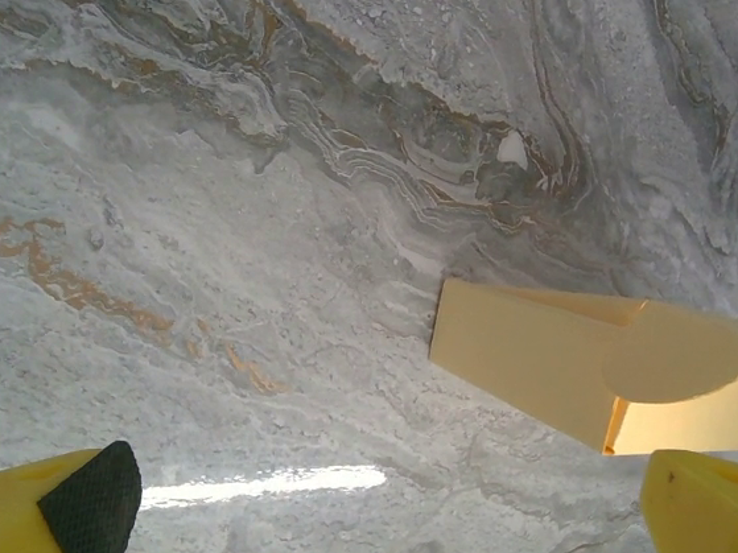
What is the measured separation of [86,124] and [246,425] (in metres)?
0.125

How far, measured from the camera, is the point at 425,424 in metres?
0.253

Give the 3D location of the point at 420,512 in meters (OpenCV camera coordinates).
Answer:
(0.026, 0.118, 0.255)

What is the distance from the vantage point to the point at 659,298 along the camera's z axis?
0.339 metres

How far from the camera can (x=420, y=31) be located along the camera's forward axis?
0.233 meters

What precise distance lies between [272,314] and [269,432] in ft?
0.161

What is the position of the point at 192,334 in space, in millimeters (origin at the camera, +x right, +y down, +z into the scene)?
(-67, 22, 196)

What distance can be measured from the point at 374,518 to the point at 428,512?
3.2cm

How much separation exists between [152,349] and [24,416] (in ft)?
0.146

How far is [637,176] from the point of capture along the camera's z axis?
316 mm

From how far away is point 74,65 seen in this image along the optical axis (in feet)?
0.561

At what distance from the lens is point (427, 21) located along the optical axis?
9.24 inches

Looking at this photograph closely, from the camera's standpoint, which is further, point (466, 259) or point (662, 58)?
point (662, 58)

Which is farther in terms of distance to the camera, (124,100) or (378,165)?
(378,165)

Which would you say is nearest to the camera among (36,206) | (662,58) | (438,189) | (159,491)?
(36,206)

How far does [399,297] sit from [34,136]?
0.152 meters

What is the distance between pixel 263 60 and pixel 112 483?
164 millimetres

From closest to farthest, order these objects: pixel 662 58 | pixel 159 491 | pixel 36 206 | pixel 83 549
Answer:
pixel 83 549 < pixel 36 206 < pixel 159 491 < pixel 662 58

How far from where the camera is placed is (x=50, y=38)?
0.548ft

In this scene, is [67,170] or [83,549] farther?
[67,170]

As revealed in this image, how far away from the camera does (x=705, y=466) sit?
7.8 cm

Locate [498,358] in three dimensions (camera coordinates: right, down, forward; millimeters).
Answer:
(53, 34, 212)

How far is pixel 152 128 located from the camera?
184 mm
